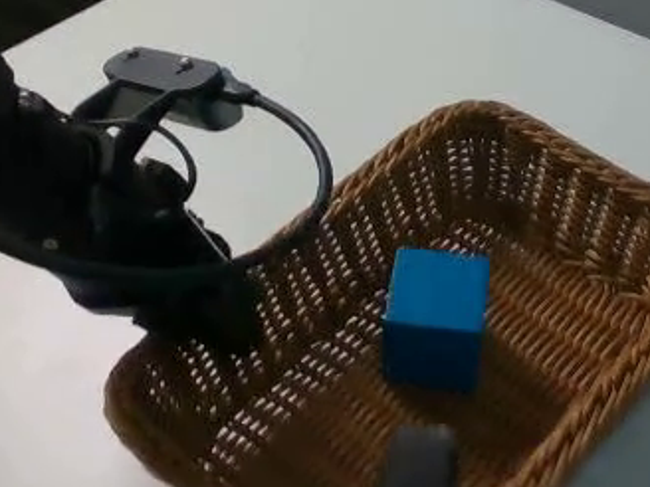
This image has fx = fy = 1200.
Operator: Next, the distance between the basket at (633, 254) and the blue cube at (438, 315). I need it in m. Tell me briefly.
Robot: Around 0.132 m.
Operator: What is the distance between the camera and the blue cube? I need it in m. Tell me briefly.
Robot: The camera is 0.614 m from the blue cube.
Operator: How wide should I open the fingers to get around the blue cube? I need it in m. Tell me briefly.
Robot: It's about 0.052 m across.
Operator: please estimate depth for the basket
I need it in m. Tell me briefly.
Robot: It's roughly 0.680 m from the lens.
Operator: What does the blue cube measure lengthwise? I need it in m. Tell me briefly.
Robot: Around 0.074 m long.
